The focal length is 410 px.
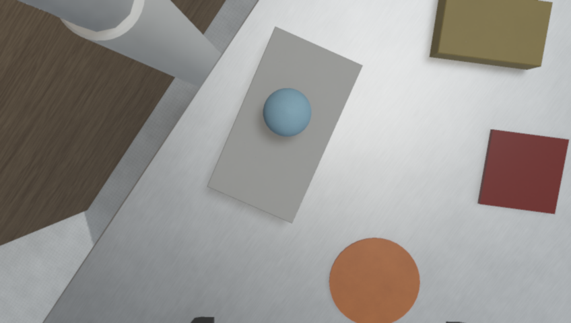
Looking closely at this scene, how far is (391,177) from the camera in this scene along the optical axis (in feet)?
1.389

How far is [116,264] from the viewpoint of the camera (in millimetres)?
435

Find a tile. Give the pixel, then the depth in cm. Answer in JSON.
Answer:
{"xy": [522, 171], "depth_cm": 41.5}

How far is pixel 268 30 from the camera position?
41.2 centimetres

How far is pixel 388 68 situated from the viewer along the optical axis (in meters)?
0.414

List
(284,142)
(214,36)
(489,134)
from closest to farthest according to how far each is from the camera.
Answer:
1. (284,142)
2. (489,134)
3. (214,36)

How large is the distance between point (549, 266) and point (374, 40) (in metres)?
0.297

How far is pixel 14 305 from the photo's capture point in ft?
4.688

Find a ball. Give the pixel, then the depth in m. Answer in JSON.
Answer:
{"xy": [287, 112], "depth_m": 0.342}

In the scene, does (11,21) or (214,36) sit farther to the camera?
(214,36)

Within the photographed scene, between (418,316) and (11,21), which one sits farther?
(11,21)

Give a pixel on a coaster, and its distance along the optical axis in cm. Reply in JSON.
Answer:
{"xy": [374, 281], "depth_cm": 42.9}

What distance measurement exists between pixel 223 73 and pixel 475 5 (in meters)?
0.249

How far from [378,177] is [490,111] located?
131mm

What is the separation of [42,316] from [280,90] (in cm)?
149.5

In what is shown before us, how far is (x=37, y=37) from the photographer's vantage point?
64.4cm

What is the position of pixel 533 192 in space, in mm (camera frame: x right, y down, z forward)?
(252, 31, 417)

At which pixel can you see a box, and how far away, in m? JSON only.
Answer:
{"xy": [269, 156], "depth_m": 0.388}

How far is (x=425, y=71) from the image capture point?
41.4cm

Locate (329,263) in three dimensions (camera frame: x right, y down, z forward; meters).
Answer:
(0.046, 0.107, 0.432)

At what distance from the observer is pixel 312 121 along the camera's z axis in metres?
0.385
